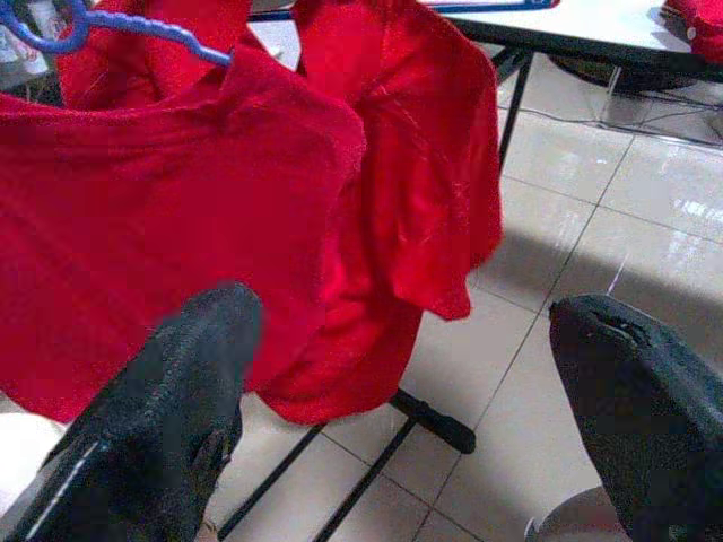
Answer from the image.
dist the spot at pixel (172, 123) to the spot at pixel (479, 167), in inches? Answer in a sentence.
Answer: A string stretched from the spot at pixel (172, 123) to the spot at pixel (479, 167) would measure 9.8 inches.
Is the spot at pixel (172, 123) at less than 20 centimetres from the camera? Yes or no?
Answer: No.
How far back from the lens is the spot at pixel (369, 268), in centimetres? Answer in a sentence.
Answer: The depth of the spot at pixel (369, 268) is 46.3 centimetres.
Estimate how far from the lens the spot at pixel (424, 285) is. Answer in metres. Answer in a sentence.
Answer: The spot at pixel (424, 285) sits 0.433 metres from the camera.
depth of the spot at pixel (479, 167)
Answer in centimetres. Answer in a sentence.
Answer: Relative to the camera, the spot at pixel (479, 167) sits at a depth of 40.0 centimetres.
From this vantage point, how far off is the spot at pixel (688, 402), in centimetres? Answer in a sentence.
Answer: From where the picture was taken, the spot at pixel (688, 402) is about 6.2 centimetres away.
